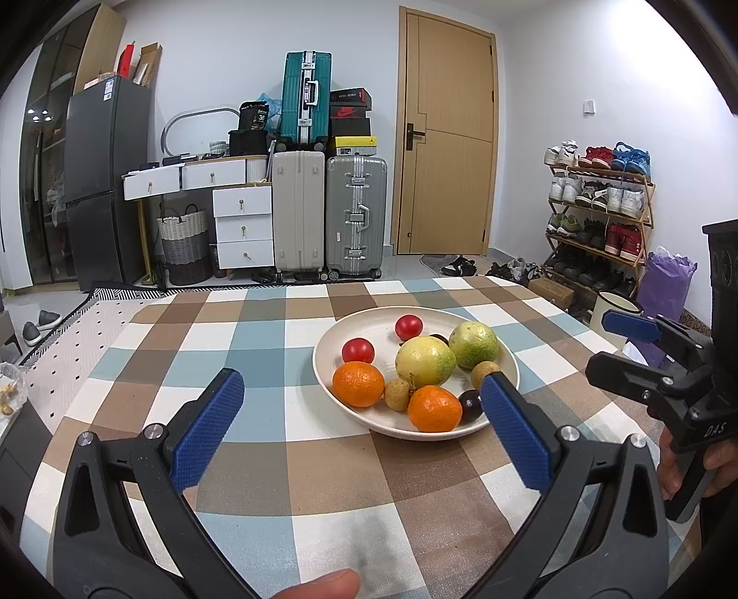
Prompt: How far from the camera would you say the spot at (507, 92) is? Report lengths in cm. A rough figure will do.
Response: 180cm

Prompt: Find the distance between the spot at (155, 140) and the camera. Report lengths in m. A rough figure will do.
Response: 1.50m

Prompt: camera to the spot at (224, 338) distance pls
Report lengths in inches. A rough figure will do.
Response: 12in

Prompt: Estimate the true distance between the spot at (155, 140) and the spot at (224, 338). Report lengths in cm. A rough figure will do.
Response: 217cm

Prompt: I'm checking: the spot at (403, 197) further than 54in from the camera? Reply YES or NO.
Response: YES

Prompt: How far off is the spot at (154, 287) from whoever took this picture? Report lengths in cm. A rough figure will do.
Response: 148cm

